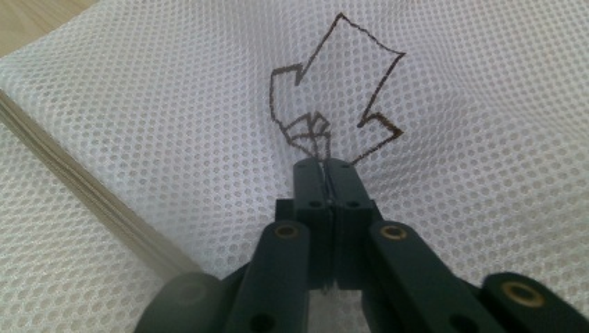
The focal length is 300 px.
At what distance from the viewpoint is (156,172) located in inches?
3.91

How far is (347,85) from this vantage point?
11.1cm

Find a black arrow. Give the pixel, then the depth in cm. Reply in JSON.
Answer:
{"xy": [334, 89], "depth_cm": 11.2}

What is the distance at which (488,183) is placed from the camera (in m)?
0.09

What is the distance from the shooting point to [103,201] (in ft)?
0.31

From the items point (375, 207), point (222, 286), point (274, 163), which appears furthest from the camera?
point (274, 163)

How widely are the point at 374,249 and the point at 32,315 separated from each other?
0.11 metres

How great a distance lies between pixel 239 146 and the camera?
0.353 feet

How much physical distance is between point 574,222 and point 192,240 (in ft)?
0.36

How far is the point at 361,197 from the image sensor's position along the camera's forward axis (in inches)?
3.12

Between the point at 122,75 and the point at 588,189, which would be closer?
the point at 588,189

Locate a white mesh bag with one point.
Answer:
(172, 104)

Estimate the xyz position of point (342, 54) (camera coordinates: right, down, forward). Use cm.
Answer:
(1.9, -4.4, 11.8)

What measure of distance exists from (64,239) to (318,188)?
0.08 meters

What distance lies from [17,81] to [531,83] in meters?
0.22

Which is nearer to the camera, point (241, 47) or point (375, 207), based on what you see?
point (375, 207)

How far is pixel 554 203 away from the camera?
8.7 centimetres

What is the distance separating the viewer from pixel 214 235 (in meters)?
0.09

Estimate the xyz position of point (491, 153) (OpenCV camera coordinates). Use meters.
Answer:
(0.063, -0.004, 0.095)
